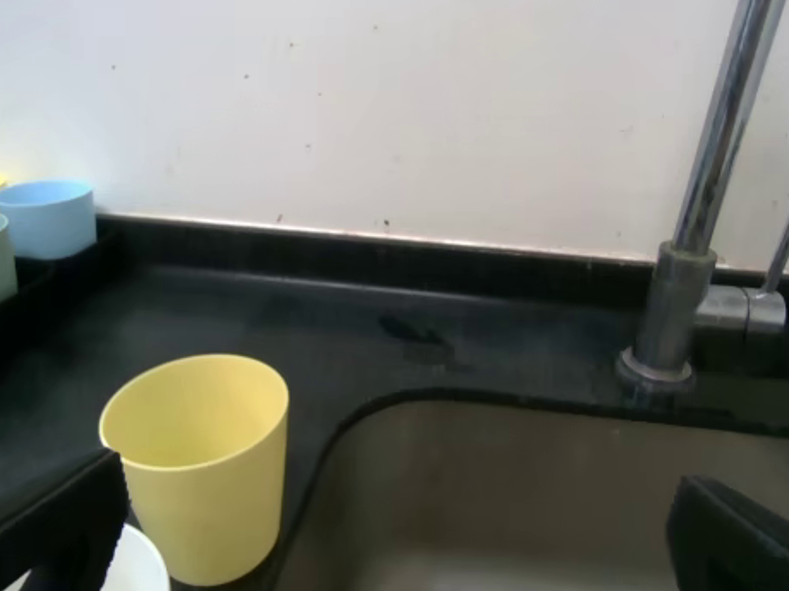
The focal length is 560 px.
from the fingertips, is the tap seen at <686, 304> under 610 millimeters away
(yes/no)
Yes
How much more must the gripper move forward for its fingers to be level with the yellow cup seen at <191, 423>? In mm, please. Tell me briefly.
139 millimeters.
The yellow cup seen at <191, 423>, left or right of the fingertips, and how much? In mm, please. Answer in a sentence.
My estimate is 103 millimeters to the left.
